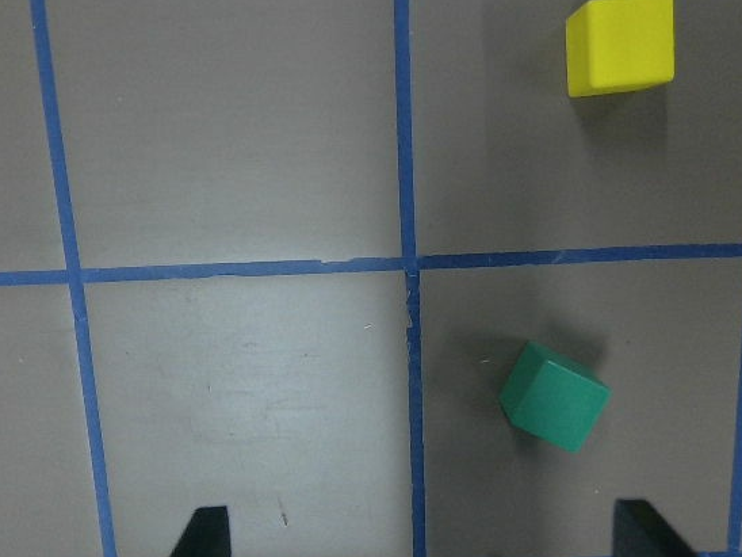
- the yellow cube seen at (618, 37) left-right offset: 13.2 centimeters right
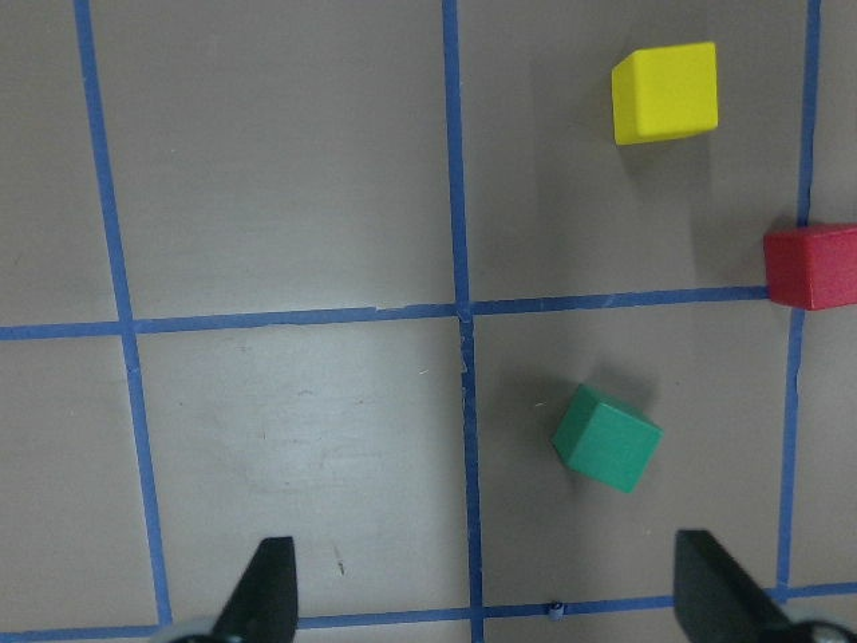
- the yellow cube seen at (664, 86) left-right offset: 12.6 centimeters right
